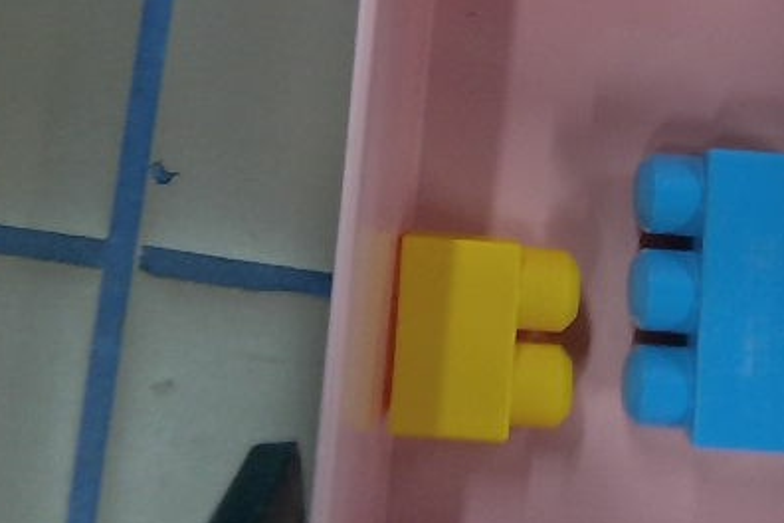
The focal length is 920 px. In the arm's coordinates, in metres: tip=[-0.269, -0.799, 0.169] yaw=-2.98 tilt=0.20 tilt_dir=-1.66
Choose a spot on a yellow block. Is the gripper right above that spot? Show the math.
Yellow block: pixel (466, 381)
Spot straight below the gripper: (539, 339)
Gap right in the image ≈ -0.023 m
Gap up in the image ≈ -0.010 m
Image right, in the arm's axes = (cos(yaw), sin(yaw)) = (cos(-2.98), sin(-2.98)) = (-0.987, -0.161)
Image up, in the arm's axes = (-sin(yaw), cos(yaw)) = (0.161, -0.987)
Move = gap right × image right + gap up × image up = -0.023 × (-0.987, -0.161) + (-0.010) × (0.161, -0.987) = (0.021, 0.014) m
Target = tip + move = (-0.269, -0.799) + (0.021, 0.014) = (-0.248, -0.785) m
Distance to move = √(0.021² + 0.014²) = 0.025 m
Lined up (within 0.02 m)? 0.025 ≥ 0.02, so no
